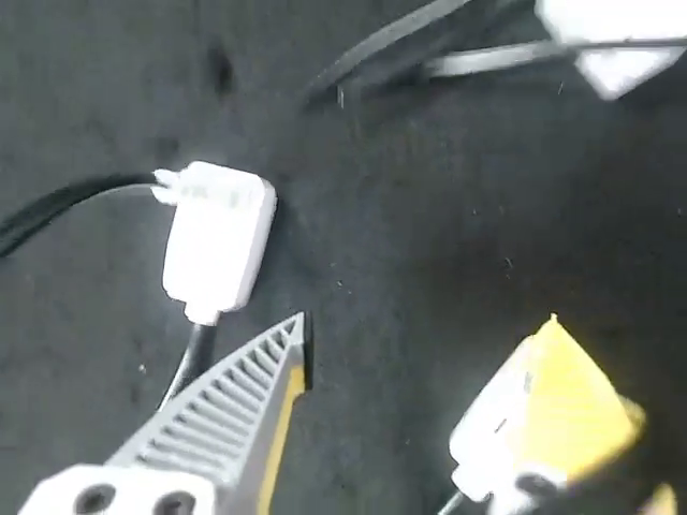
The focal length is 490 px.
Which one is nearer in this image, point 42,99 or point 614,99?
point 614,99

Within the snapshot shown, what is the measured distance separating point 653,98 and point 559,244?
6.2cm

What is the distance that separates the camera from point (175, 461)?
0.080 meters

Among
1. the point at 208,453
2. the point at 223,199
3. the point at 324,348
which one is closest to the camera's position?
the point at 208,453

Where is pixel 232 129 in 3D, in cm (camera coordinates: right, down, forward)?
(-3.9, -4.8, 19.3)

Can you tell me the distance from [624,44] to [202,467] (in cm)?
17.8

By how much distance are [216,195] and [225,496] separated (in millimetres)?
105

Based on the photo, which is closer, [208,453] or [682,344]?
[208,453]

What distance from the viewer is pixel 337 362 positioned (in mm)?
183

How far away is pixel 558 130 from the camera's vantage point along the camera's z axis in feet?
0.583

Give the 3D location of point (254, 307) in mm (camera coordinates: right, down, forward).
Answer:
(-30, 22, 188)

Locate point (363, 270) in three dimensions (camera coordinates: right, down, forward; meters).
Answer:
(0.012, 0.007, 0.184)

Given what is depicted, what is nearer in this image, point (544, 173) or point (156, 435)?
point (156, 435)

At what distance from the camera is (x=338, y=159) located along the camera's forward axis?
0.614ft

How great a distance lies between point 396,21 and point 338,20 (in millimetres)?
22

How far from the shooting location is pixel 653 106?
17.4cm

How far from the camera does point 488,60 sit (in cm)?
18.1

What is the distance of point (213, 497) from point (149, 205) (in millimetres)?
147

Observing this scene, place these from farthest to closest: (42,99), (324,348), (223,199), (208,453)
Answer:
(42,99), (324,348), (223,199), (208,453)

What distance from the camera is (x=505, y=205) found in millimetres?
179

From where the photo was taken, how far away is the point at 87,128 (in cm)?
20.1

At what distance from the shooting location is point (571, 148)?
0.177 metres
